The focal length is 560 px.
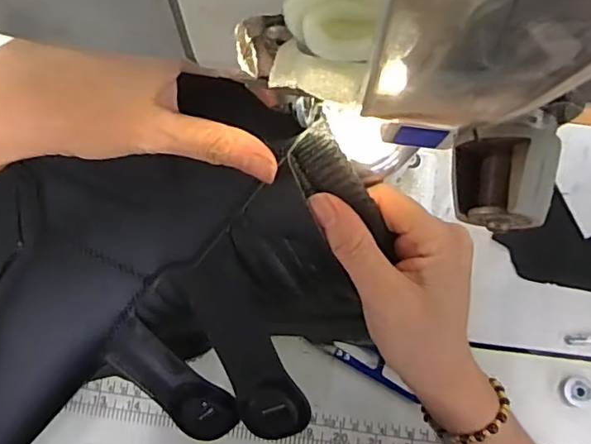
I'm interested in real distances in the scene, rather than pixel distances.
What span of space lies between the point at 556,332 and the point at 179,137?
0.338 metres

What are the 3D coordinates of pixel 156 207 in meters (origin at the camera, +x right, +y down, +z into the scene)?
(-0.069, -0.007, 0.274)

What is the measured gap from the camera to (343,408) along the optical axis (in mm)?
408

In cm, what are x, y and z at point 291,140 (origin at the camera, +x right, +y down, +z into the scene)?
(-0.2, -3.7, 25.7)

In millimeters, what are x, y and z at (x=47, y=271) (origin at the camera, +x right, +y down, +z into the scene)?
(-130, 26, 282)

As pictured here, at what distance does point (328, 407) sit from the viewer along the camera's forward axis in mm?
408

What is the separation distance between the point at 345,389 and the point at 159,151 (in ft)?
0.811

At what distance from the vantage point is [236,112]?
25.4 cm

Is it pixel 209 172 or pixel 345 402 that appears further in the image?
pixel 345 402

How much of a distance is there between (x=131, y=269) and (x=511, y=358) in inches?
12.17

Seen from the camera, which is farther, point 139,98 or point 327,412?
point 327,412

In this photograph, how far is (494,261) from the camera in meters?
0.446

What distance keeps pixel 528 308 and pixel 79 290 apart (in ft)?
1.095

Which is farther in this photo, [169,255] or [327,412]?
[327,412]

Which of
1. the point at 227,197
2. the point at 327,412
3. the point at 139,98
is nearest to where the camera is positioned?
the point at 139,98

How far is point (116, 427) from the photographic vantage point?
39.8 cm

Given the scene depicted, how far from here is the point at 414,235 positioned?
0.860 feet

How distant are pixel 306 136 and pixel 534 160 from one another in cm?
14.9

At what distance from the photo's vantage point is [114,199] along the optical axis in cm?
27.7

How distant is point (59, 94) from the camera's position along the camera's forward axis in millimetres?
223

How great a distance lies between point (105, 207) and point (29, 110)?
0.071 metres

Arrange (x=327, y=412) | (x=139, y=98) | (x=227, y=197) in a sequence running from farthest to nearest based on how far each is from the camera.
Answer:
(x=327, y=412) → (x=227, y=197) → (x=139, y=98)

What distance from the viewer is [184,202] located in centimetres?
27.0
